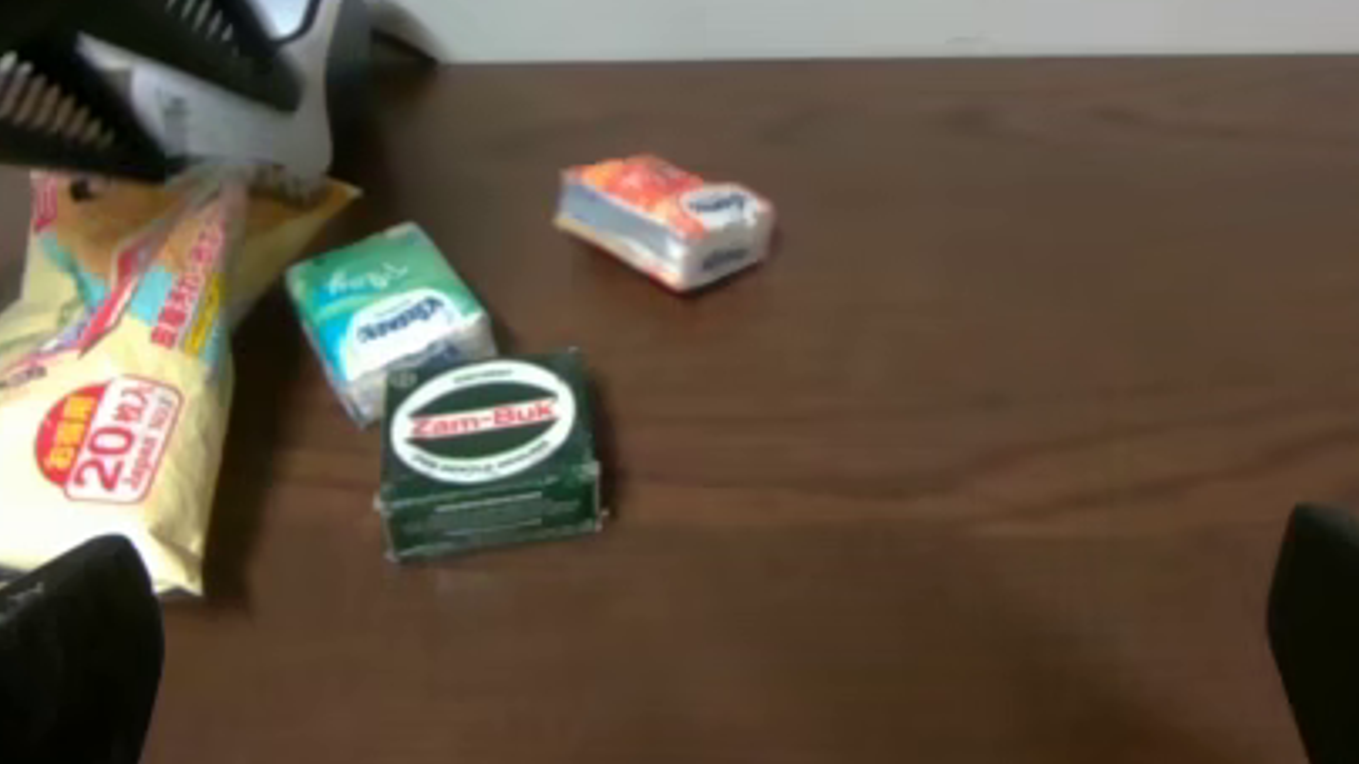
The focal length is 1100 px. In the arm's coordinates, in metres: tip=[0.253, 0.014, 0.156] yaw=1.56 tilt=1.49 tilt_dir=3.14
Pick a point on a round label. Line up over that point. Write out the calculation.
Round label: pixel (482, 422)
Spot straight below the gripper: below the picture
Error right in the picture ≈ -0.070 m
Error up in the picture ≈ 0.190 m
Picture right, in the arm's axes = (cos(yaw), sin(yaw)) = (cos(1.56), sin(1.56)) = (0.011, 1.000)
Picture up, in the arm's axes = (-sin(yaw), cos(yaw)) = (-1.000, 0.011)
Move = error right × picture right + error up × picture up = -0.070 × (0.011, 1.000) + 0.190 × (-1.000, 0.011) = (-0.191, -0.068) m
New position = tip + move = (0.253, 0.014) + (-0.191, -0.068) = (0.062, -0.054) m
Length of the move = √((-0.191)² + (-0.068)²) = 0.203 m
Lined up to begin with (within 0.02 m)? 0.203 ≥ 0.02, so no
